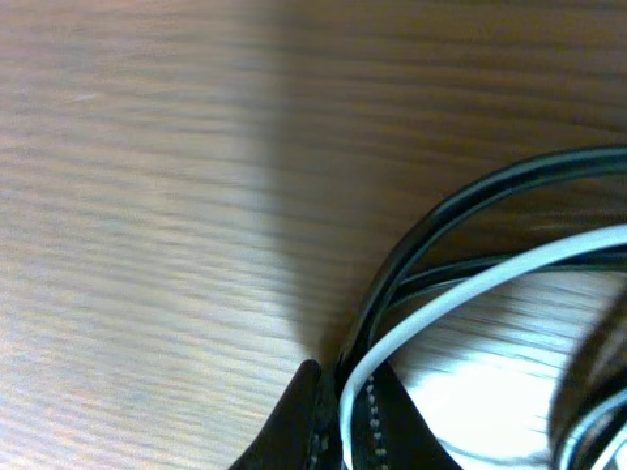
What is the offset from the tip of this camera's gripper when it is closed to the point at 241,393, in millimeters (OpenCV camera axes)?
(-25, 7, 15)

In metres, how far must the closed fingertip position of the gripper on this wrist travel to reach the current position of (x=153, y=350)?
0.052

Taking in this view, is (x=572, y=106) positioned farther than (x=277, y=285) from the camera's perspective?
No

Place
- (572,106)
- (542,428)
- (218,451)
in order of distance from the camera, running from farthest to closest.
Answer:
(218,451) → (542,428) → (572,106)

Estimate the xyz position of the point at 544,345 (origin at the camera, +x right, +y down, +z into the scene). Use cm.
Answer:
(4.5, 2.2, 7.9)

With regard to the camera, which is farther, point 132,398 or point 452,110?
point 132,398

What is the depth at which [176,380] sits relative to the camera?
0.115 metres

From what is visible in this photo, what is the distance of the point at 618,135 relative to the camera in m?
0.062

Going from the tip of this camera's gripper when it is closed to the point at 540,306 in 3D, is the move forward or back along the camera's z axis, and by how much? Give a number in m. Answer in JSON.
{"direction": "back", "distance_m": 0.018}

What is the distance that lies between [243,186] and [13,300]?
0.082m

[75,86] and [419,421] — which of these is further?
[75,86]

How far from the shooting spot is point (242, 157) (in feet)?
0.273

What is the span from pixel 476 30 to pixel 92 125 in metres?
0.076

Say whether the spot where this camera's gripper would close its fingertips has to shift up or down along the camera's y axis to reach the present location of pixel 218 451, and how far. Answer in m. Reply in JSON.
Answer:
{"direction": "down", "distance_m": 0.028}

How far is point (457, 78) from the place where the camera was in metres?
0.066

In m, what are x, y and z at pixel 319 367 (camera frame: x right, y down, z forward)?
(0.001, 0.028, 0.089)

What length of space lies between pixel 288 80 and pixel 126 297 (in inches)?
2.68

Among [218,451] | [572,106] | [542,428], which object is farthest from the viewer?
[218,451]

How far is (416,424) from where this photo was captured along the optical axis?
0.064 m

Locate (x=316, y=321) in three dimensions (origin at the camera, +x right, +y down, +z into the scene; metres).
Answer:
(0.001, 0.019, 0.093)

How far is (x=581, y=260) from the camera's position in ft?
0.230

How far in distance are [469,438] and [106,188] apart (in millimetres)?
98

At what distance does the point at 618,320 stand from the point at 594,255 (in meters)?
0.015

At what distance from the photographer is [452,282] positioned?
0.260ft

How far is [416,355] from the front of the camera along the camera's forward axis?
8.9 centimetres

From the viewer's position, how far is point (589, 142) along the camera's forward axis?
63 millimetres
